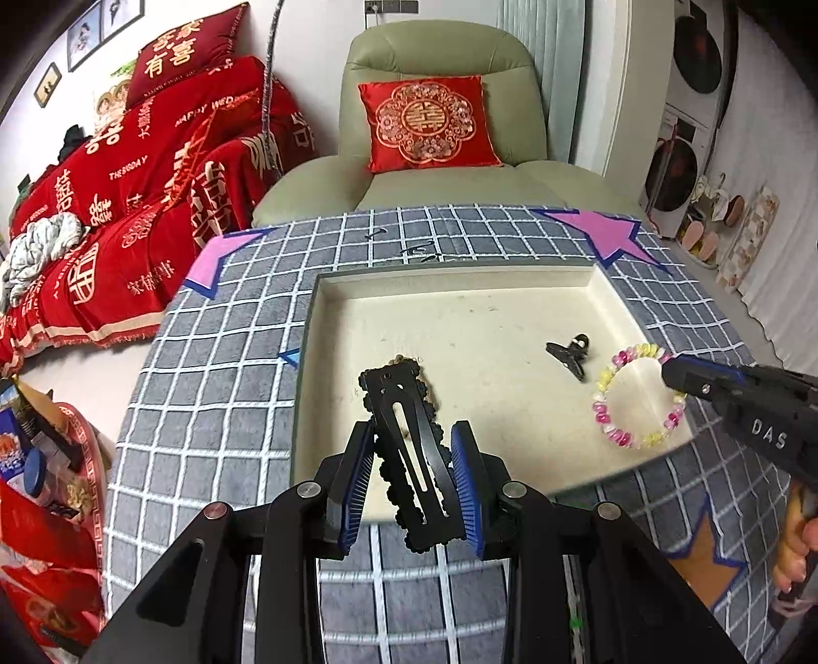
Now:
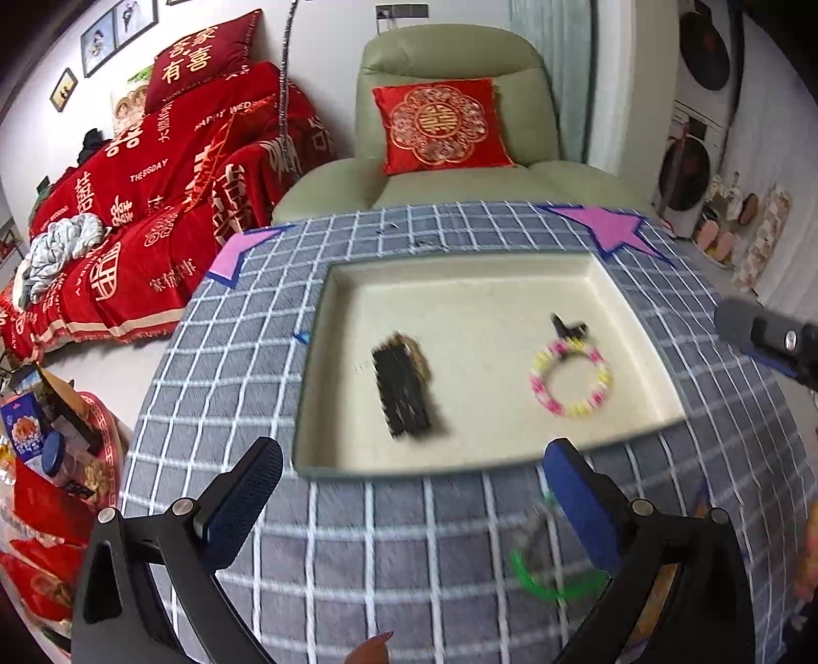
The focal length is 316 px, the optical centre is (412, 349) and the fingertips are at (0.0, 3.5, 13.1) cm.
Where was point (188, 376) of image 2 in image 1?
[168, 399]
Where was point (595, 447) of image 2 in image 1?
[606, 475]
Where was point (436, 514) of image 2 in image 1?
[447, 553]
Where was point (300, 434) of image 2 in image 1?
[296, 468]
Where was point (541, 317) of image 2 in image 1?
[543, 332]
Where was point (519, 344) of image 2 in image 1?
[522, 360]
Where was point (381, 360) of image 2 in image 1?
[380, 383]
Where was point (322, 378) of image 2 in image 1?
[315, 403]
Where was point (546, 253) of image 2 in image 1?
[546, 262]
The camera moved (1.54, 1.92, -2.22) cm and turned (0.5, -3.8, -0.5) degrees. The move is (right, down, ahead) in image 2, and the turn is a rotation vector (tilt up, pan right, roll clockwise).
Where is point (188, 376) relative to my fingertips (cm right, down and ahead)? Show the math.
In image 1: (168, 399)
Lens distortion: too large to triangulate
Depth by eye: about 26.6 cm
Right of the camera: about -23.1 cm
Down from the camera: about 2.8 cm
Offset = (right, down, depth) - fingertips = (-23.1, 2.8, 26.6) - (0.0, 3.5, 13.1) = (-23.1, -0.7, 13.5) cm
Between the fingers? no
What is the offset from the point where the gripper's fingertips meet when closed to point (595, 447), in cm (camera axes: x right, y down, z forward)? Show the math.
In image 1: (606, 475)
Lens distortion: too large to triangulate
Depth by eye: about 18.5 cm
Right of the camera: about 12.7 cm
Down from the camera: about 6.8 cm
Offset = (right, down, depth) - fingertips = (12.7, 6.8, 18.5) - (0.0, 3.5, 13.1) = (12.7, 3.3, 5.4) cm
Between the fingers? no
